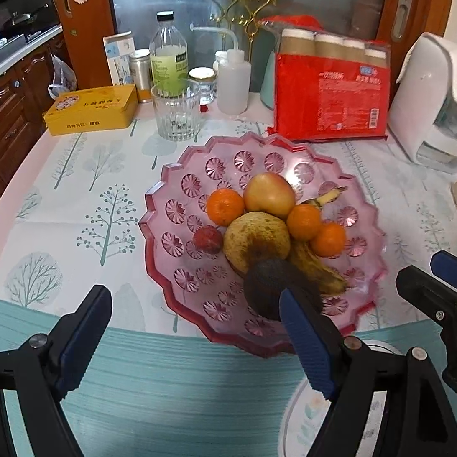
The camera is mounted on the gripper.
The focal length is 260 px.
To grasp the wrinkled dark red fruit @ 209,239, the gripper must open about 3.2 centimetres.
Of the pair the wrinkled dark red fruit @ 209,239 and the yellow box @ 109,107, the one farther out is the yellow box.
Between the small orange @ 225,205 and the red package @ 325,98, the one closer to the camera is the small orange.
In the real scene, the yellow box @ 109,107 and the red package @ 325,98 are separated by 38.3 centimetres, point to point.
